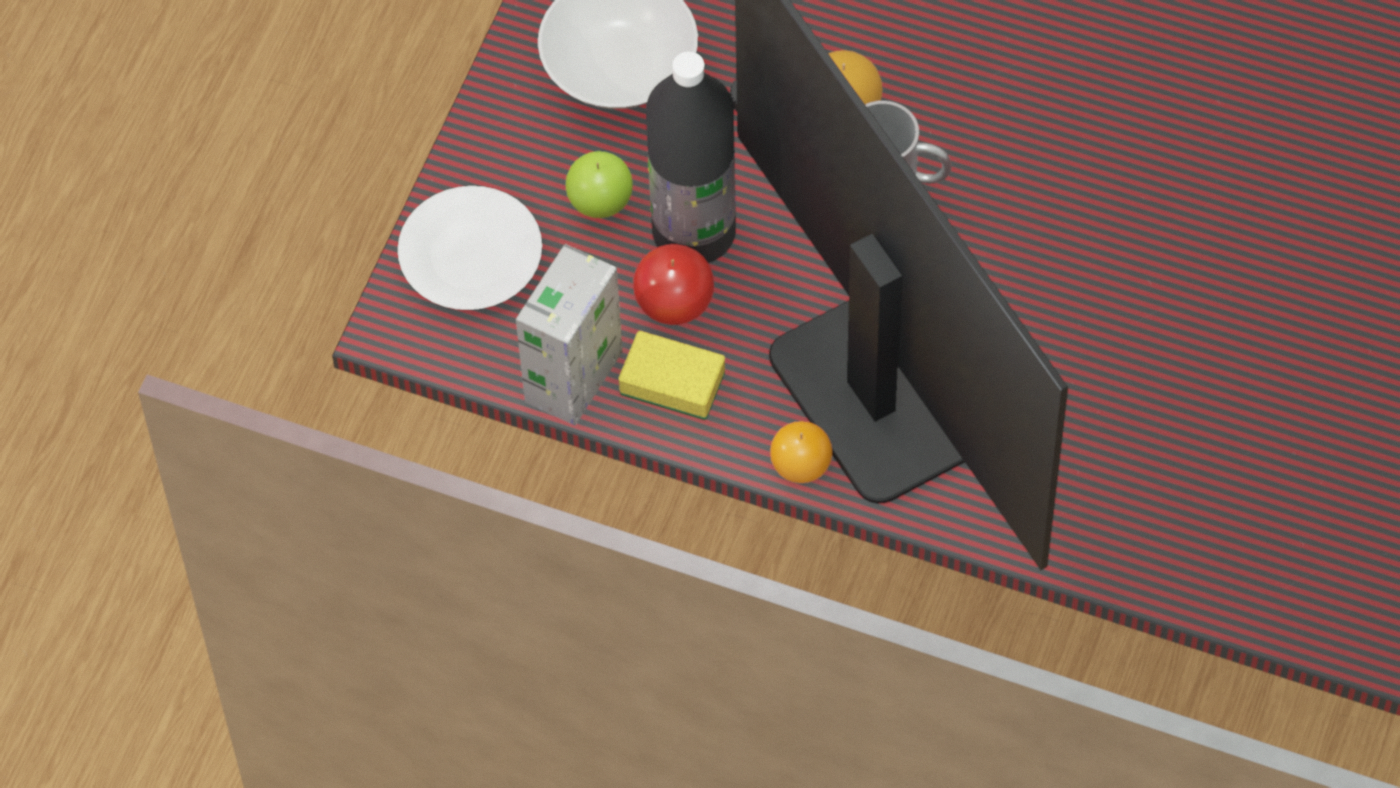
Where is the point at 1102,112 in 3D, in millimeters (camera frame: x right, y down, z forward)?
(426, -298, 4603)

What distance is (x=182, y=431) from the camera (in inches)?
156.59

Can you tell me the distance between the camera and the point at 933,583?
532.5 centimetres

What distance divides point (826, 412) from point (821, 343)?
0.266 feet

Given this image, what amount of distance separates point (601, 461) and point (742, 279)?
94.2 centimetres

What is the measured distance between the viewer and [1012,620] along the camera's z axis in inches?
208.63

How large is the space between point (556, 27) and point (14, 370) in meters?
1.176

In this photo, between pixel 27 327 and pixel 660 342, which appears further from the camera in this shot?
pixel 27 327

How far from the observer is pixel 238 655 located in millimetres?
4390

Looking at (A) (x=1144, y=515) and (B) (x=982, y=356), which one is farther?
(A) (x=1144, y=515)

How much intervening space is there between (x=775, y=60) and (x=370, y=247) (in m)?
1.434

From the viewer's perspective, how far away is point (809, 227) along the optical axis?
439.8 centimetres

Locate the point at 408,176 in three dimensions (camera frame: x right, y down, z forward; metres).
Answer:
(-0.377, -0.281, 5.625)

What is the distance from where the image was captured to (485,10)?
5749 millimetres

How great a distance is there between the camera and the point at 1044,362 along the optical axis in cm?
393.1

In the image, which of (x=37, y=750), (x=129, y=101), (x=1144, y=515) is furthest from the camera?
(x=129, y=101)

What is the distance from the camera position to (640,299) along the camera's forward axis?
4.447 meters
